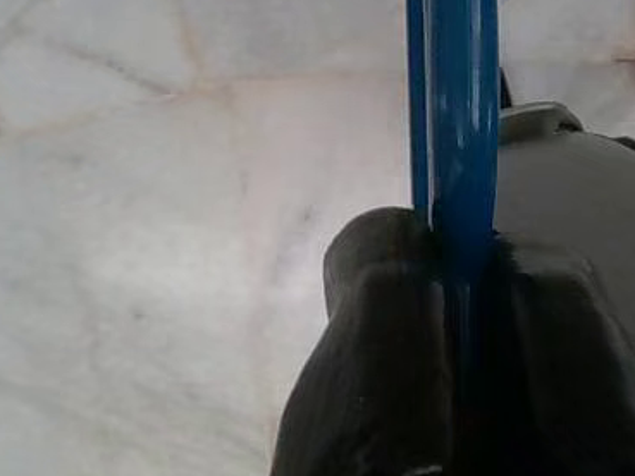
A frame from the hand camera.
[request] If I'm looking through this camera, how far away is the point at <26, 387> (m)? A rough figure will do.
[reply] 0.77m
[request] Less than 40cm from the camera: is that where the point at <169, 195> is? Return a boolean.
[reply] false
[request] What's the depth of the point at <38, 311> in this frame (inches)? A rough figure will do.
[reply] 29in
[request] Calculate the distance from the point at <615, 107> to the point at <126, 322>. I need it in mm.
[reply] 511mm
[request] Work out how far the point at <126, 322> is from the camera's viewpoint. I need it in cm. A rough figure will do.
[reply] 73cm
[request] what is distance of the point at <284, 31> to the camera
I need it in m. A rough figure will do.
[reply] 0.61m
